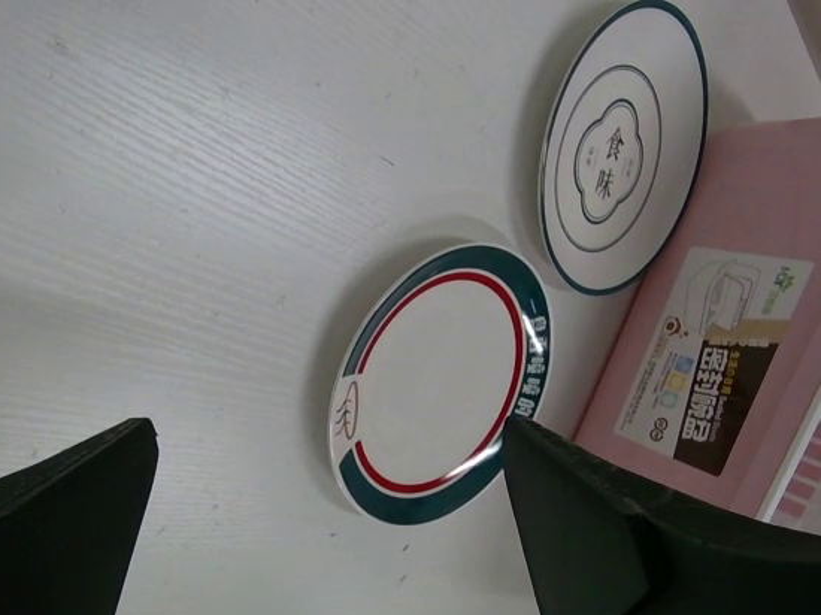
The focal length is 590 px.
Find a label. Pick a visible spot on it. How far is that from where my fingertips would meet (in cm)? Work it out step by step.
Where the fingertips would meet: pixel (324, 430), depth ~ 14.9 cm
Label: pixel (733, 302), depth ~ 39.4 cm
Ahead = object depth - fingertip depth = 39.4 - 14.9 = 24.5 cm
Right of the fingertips ~ 26.9 cm
Down from the fingertips ~ -6.0 cm
Distance = sqrt(ahead**2 + right**2 + down**2) = sqrt(24.5**2 + 26.9**2 + (-6.0)**2) = 36.9 cm
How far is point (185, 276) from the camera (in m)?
0.247
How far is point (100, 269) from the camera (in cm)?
22.6
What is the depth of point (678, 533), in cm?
7.5
